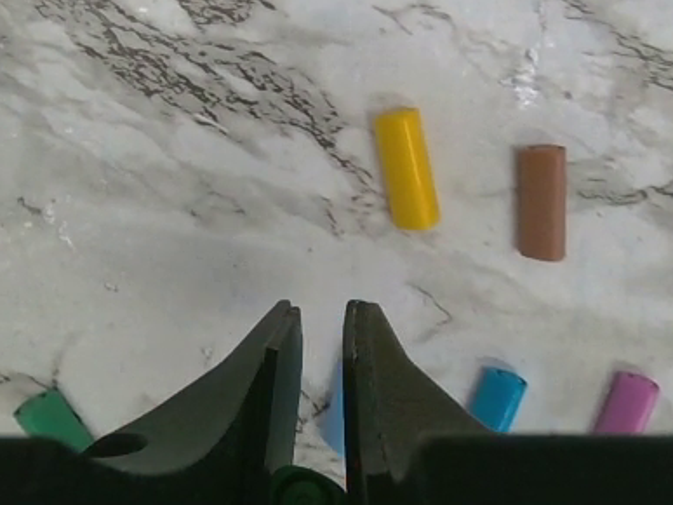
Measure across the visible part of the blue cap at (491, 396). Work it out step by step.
True size ~ 1.2 cm
Endpoints: (477, 391), (518, 406)
Size in pixels = sqrt((518 - 477)**2 + (406 - 391)**2) = 44 px
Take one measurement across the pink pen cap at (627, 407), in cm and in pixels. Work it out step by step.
True size ~ 1.3 cm
Endpoints: (606, 399), (649, 416)
Size in pixels = sqrt((649 - 606)**2 + (416 - 399)**2) = 46 px
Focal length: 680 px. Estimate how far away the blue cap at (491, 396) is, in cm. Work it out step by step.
Depth = focal length * true size / size in pixels = 680 * 1.2 / 44 = 18.5 cm
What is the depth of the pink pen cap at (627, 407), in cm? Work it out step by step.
Depth = focal length * true size / size in pixels = 680 * 1.3 / 46 = 19.2 cm
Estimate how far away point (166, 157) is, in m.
0.173
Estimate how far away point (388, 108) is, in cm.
17.9
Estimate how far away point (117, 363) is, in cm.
18.5
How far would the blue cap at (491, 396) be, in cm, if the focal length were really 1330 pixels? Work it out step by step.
Depth = focal length * true size / size in pixels = 1330 * 1.2 / 44 = 36.3 cm
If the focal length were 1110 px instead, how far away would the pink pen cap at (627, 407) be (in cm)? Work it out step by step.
Depth = focal length * true size / size in pixels = 1110 * 1.3 / 46 = 31.4 cm
